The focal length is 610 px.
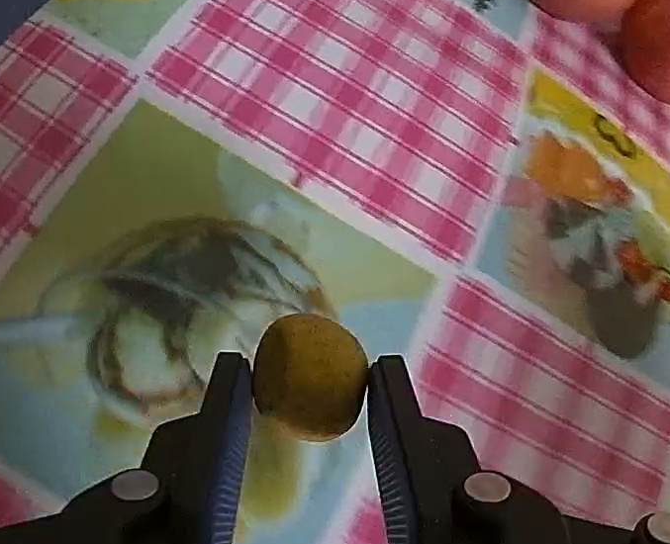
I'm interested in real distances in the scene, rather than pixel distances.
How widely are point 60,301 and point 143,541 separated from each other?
0.331ft

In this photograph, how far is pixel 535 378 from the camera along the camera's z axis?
199 millimetres

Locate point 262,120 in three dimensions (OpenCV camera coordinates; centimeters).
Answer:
(-2.3, -4.9, 19.2)

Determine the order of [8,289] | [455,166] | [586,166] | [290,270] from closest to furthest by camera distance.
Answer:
1. [8,289]
2. [290,270]
3. [455,166]
4. [586,166]

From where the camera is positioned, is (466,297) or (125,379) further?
(466,297)

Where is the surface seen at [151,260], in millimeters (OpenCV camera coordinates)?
(-51, -3, 166)

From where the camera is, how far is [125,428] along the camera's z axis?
14.9 centimetres

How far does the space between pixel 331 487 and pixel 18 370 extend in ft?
0.297

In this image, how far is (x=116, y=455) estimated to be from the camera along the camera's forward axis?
0.146m

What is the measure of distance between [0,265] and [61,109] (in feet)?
0.175

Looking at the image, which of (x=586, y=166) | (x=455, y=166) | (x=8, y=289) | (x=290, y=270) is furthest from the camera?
(x=586, y=166)

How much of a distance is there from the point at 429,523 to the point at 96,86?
16.3 centimetres

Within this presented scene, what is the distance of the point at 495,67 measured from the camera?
9.50 inches

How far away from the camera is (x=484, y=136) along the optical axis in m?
0.223

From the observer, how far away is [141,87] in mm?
181

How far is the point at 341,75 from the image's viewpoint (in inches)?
8.18

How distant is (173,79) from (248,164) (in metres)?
0.038

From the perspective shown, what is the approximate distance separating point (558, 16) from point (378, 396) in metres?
0.250

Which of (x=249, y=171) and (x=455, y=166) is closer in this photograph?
(x=249, y=171)

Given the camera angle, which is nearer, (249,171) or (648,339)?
(249,171)

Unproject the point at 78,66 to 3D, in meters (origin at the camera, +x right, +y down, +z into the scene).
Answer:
(-0.082, -0.065, 0.175)

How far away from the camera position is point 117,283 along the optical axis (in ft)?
0.526

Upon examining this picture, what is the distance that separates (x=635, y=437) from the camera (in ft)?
0.679
